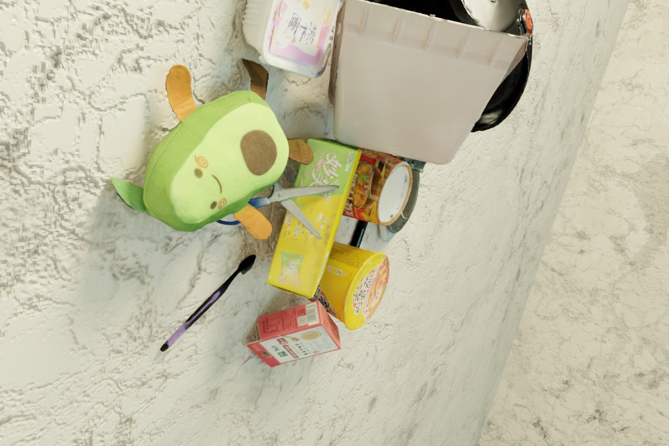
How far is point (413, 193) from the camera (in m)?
1.165
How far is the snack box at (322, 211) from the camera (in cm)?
86.6
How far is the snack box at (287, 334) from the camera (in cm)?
97.5
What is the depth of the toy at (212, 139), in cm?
68.1
